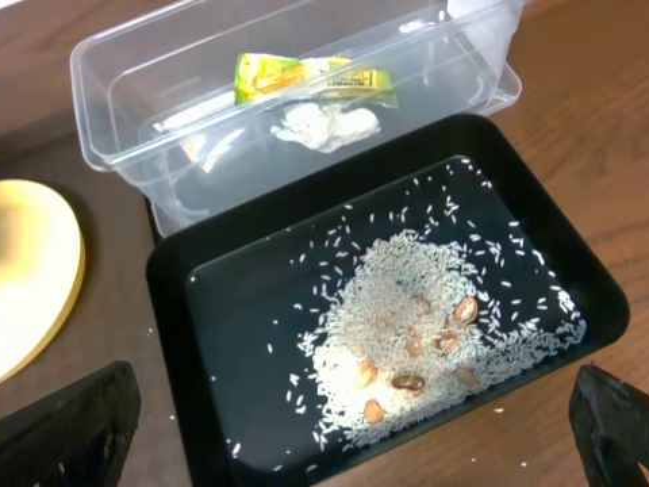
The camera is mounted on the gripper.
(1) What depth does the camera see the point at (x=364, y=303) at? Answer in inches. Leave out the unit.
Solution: 12.0
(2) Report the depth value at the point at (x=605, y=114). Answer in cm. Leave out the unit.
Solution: 33.6
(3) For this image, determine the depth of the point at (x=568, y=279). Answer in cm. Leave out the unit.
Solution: 28.2
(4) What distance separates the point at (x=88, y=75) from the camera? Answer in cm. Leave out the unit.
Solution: 31.5
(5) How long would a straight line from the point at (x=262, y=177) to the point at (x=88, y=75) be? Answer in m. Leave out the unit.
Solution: 0.139
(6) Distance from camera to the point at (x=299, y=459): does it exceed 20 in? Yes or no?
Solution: No
